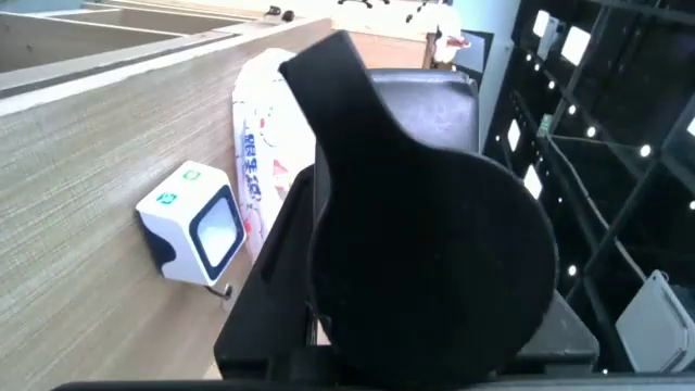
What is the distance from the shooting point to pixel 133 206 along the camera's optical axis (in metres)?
0.35

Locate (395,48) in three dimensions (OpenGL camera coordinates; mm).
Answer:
(125, 377, -915)

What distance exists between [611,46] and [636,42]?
1.084 ft

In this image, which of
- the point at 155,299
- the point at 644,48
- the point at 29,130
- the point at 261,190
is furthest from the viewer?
the point at 644,48

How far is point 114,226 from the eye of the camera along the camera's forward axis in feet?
1.10

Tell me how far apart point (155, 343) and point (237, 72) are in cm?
37.6

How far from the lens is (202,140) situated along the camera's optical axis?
0.45 metres

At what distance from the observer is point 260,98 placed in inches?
19.20

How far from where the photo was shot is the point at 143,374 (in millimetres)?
422

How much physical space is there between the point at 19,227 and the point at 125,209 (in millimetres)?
97

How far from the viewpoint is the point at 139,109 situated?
1.110 ft

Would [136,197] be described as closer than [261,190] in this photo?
Yes

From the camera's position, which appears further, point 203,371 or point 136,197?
point 203,371

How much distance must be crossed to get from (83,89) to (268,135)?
0.762 feet

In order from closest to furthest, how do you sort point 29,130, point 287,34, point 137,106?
point 29,130 < point 137,106 < point 287,34

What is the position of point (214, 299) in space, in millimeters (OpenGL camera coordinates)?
(-216, -171, -572)

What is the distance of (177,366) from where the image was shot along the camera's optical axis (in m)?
0.50

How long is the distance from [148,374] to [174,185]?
0.24 meters

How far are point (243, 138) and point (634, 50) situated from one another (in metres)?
5.22

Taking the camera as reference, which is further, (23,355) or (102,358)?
(102,358)

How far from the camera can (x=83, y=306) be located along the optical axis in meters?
0.32

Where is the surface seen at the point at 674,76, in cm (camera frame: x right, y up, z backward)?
(320.5, 114.9, -344.9)

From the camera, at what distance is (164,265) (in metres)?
0.40
